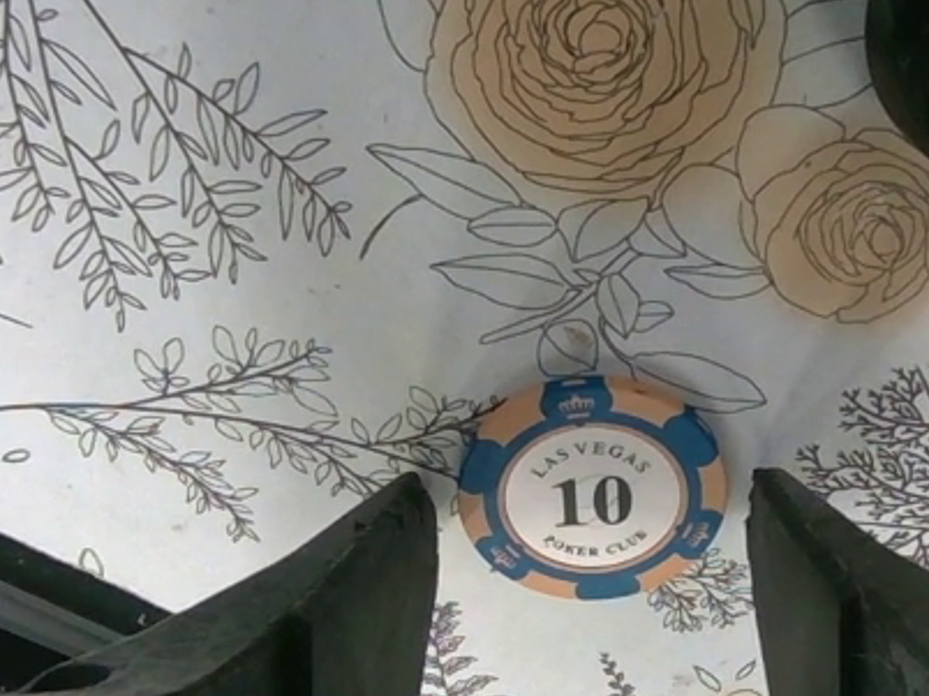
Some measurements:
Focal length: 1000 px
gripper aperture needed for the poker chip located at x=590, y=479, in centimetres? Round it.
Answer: 4
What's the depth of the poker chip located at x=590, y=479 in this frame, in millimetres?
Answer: 146
